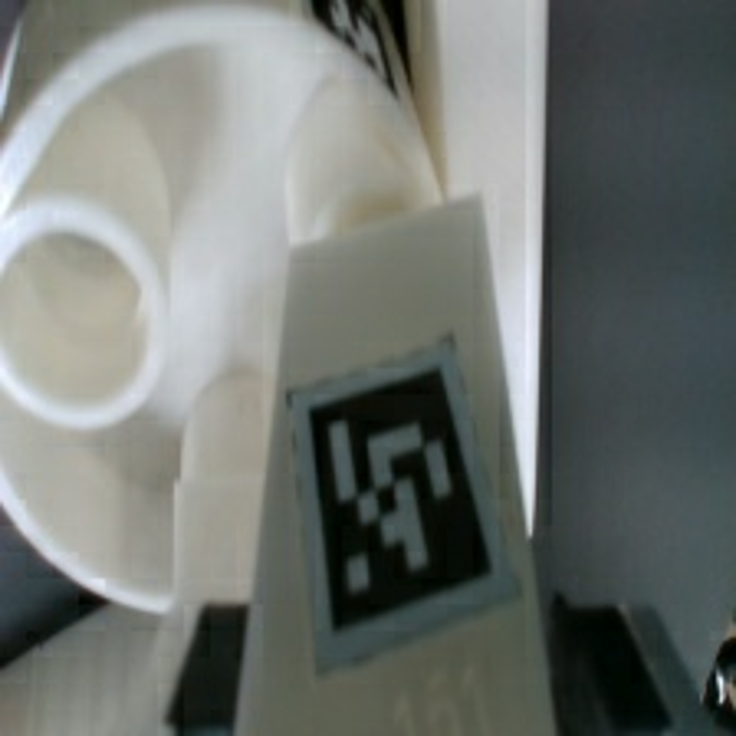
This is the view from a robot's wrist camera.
<question>the camera and the surface at [175, 353] more than 0.05 m apart?</question>
<answer>Yes.</answer>
<question>I'm wondering how far the surface at [648, 44] is from the surface at [609, 432]. Measure in meters.</question>
<answer>0.103</answer>
<question>The surface at [609, 432] is how far from the camera (meters)?</question>
<answer>0.218</answer>
<question>Which of the surface at [632, 165] and the surface at [704, 540] is at the greater distance from the camera?</question>
<answer>surface at [704, 540]</answer>
